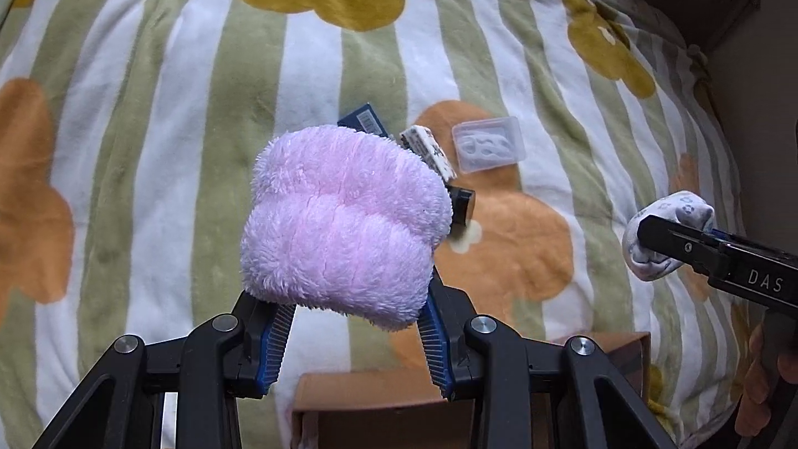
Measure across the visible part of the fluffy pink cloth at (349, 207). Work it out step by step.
Actual size ≈ 4.5 cm
Edges: (325, 308), (367, 133)
Apparent size = √((367 − 325)² + (308 − 133)²) = 180 px
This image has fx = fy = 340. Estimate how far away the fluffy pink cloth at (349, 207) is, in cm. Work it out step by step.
Distance from the camera = focal length × actual size / apparent size = 340 × 4.5 / 180 = 8.5 cm
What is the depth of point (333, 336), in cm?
26.5
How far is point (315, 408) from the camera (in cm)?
16.4
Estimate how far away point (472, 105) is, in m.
0.371
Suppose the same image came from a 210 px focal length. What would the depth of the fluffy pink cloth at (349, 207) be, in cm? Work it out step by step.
Distance from the camera = focal length × actual size / apparent size = 210 × 4.5 / 180 = 5.2 cm
